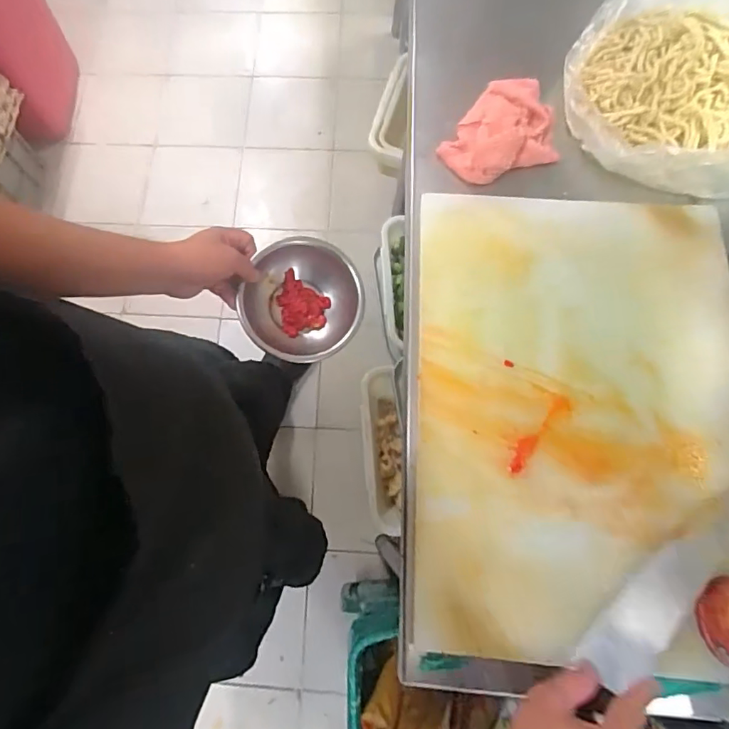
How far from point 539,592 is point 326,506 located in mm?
934

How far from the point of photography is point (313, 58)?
1758 mm

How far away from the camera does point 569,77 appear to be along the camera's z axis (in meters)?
0.634

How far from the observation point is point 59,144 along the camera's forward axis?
159.4cm

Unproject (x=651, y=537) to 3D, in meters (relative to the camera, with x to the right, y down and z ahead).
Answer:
(0.274, 0.162, 0.537)

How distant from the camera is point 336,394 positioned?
140.9 cm

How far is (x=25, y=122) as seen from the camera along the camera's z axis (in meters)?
1.536

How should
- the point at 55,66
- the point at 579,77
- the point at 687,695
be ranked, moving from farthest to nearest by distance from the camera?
the point at 55,66
the point at 579,77
the point at 687,695

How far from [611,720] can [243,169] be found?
164.7 centimetres

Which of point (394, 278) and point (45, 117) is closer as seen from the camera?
point (394, 278)

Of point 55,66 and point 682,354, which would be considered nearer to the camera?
point 682,354

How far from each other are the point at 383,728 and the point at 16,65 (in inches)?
81.56

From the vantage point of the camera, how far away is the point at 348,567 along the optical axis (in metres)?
1.336

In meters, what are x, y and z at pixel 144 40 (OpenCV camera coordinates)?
(-0.835, -1.232, 1.698)

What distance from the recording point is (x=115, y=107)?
165.0cm

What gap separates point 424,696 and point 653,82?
1037 millimetres

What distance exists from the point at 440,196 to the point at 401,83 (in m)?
0.841

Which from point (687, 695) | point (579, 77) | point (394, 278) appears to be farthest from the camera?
point (394, 278)

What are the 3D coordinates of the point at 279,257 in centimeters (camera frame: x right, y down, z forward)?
(-11.3, -14.2, 62.9)

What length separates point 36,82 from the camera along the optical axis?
59.76 inches

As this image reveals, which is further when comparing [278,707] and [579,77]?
[278,707]

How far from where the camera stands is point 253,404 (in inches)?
33.30

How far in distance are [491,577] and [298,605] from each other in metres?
0.944
